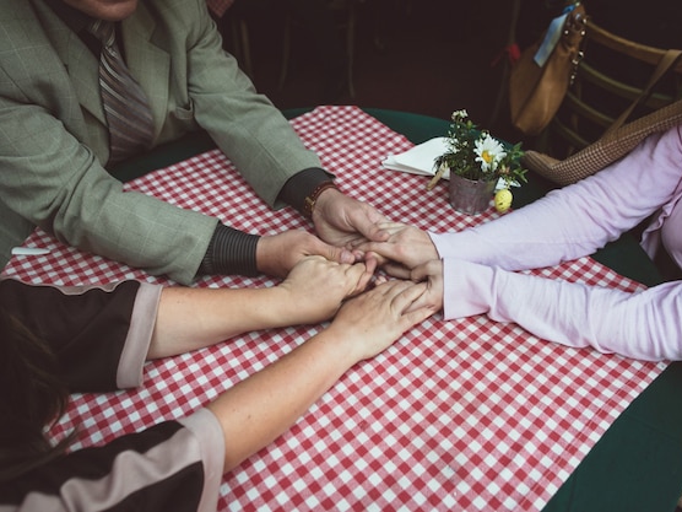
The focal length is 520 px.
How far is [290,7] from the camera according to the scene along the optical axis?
11.1 feet

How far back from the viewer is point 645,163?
49.5 inches

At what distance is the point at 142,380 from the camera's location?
0.95 meters

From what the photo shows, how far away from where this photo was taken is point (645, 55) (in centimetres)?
159

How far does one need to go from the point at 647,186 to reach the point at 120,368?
1230 millimetres

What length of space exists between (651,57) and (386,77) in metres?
2.40

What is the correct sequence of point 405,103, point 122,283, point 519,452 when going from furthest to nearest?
point 405,103 > point 122,283 > point 519,452

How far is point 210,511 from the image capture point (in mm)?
742

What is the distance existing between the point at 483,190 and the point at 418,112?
90.9 inches

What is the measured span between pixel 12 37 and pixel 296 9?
8.05ft

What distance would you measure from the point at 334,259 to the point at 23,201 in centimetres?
71

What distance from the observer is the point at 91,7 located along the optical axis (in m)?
1.20

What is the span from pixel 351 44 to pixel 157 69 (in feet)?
8.02

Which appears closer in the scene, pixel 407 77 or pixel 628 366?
pixel 628 366

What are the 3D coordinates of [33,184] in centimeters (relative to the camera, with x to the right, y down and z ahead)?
(-68, -16, 118)

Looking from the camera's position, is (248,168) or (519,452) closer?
(519,452)

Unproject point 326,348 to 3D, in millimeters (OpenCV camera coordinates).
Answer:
(-25, 168, 956)

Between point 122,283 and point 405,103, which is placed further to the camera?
point 405,103

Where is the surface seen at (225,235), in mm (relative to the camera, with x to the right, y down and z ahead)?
(-262, -47, 1194)

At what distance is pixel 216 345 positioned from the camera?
3.37 feet

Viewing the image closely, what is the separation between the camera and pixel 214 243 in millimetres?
1167

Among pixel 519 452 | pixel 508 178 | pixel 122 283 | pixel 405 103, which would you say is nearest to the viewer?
pixel 519 452

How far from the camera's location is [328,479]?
0.82 meters
